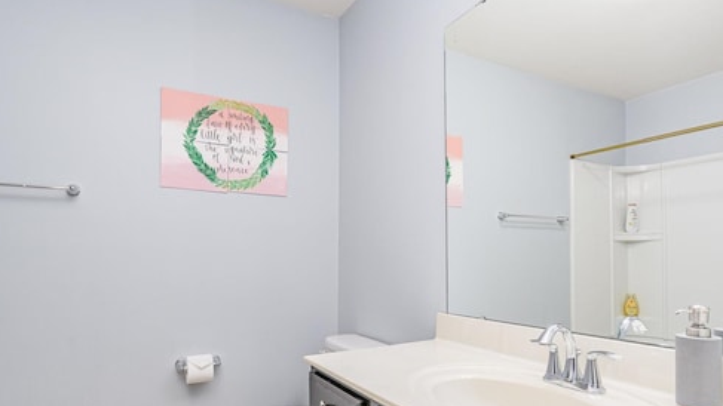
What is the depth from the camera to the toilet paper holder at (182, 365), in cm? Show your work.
Opposite edges: (174, 367), (221, 362)
Real span across the view ~ 21.4 cm
Span in the image = sqrt((221 - 174)**2 + (367 - 362)**2) = 47 px
Focal length ~ 420 px
Depth = focal length * real span / span in the image = 420 * 21.4 / 47 = 191.2 cm
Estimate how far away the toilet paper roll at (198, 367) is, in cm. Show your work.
Opposite edges: (199, 354), (199, 383)
Real span across the view ~ 13.4 cm
Span in the image = 383 - 354 = 29 px
Depth = focal length * real span / span in the image = 420 * 13.4 / 29 = 194.1 cm
